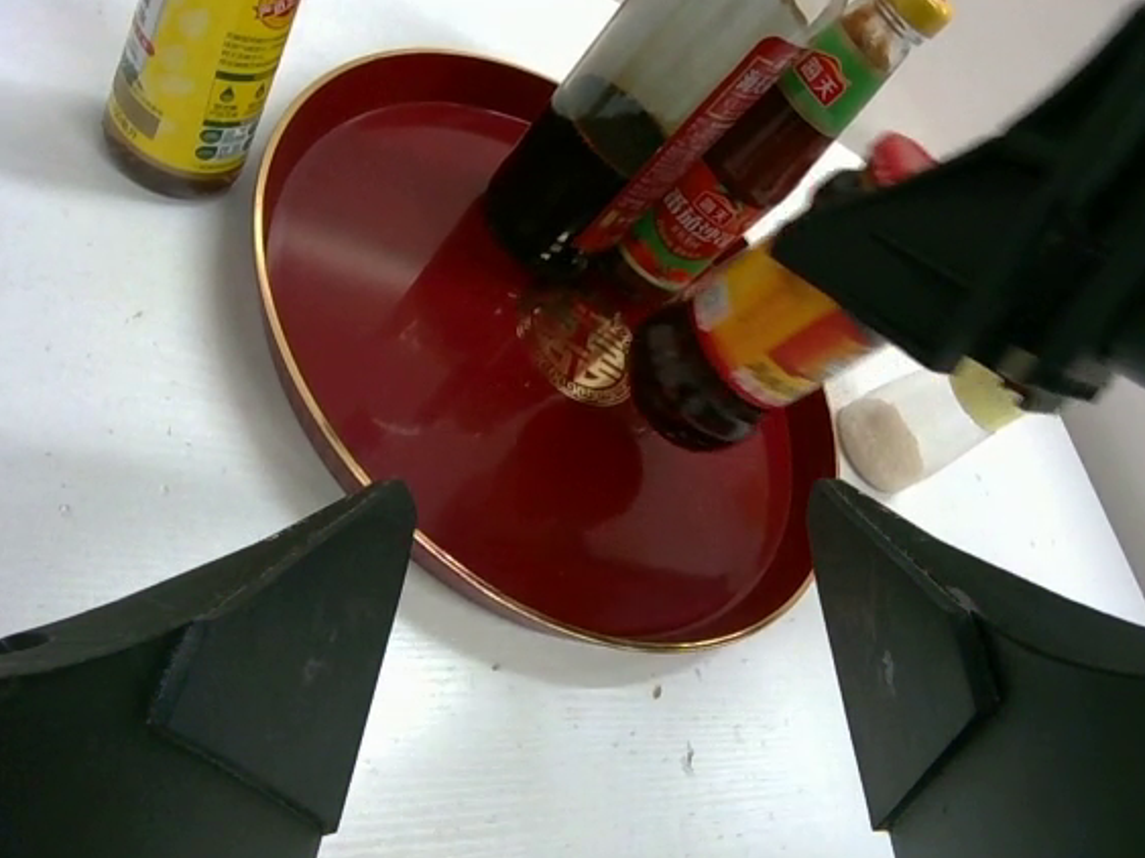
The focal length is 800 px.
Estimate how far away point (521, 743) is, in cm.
26.3
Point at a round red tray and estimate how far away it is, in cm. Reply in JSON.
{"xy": [586, 529], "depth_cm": 32.1}
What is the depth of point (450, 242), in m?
0.35
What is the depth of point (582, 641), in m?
0.27
